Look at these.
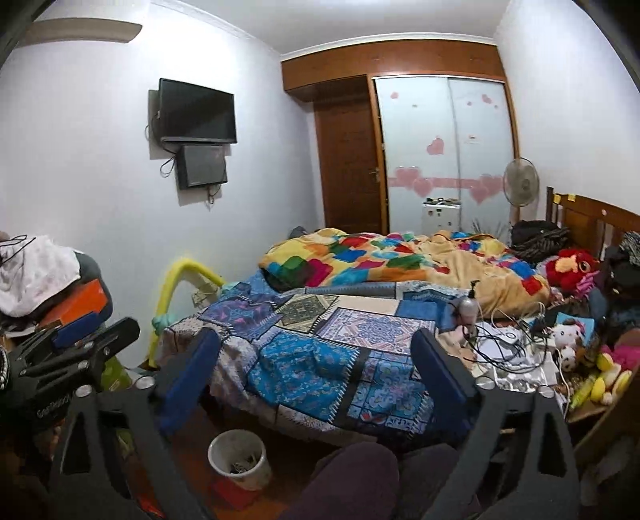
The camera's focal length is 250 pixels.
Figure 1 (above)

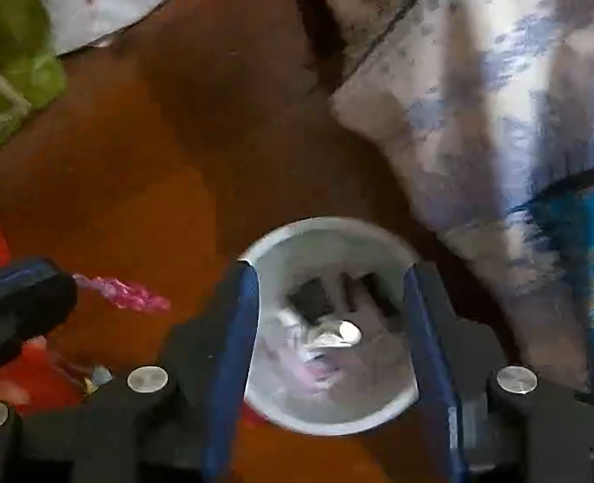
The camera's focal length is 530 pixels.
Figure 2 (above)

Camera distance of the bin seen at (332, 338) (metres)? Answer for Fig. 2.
0.59 metres.

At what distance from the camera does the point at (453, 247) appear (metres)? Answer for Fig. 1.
1.30 metres.

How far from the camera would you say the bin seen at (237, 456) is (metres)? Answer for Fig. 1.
0.65 metres.

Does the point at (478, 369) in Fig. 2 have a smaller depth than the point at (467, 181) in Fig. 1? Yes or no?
Yes.

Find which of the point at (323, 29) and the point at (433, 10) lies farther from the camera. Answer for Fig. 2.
The point at (323, 29).

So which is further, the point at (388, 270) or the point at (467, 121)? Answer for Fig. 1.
The point at (467, 121).

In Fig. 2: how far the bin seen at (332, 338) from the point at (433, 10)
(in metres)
0.44 metres.

